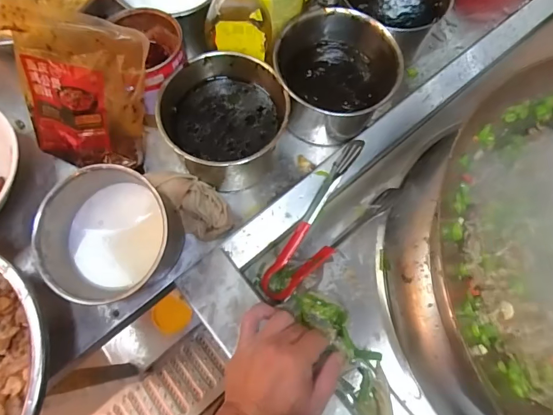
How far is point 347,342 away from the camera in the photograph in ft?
1.674

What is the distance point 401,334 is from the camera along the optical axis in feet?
1.701

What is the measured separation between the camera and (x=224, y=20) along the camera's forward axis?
1.450 ft

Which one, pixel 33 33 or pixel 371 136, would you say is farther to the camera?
pixel 371 136

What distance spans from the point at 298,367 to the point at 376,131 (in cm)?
33.8

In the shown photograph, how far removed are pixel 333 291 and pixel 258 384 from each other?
168 mm

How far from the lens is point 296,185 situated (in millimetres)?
534

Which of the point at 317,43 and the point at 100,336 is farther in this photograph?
the point at 317,43

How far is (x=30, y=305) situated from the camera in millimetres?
383

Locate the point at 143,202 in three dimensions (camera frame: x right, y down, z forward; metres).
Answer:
(-0.160, -0.007, 0.479)

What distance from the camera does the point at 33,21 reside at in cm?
39.4

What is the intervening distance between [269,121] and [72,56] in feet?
0.767

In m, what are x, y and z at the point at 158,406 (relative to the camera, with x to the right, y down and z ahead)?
(-0.326, 0.544, 1.143)

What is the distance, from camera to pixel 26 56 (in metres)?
0.421

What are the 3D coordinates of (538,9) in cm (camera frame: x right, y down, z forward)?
(42.9, -32.6, 64.8)

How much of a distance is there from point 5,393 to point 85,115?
291 millimetres

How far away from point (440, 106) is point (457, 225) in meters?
0.231

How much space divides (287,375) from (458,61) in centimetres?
51.7

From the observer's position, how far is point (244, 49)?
1.575ft

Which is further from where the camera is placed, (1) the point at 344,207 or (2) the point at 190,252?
(1) the point at 344,207

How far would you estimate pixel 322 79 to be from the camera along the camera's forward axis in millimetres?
539

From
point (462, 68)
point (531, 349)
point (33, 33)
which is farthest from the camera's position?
point (462, 68)

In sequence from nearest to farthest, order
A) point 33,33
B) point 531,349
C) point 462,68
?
point 33,33
point 531,349
point 462,68
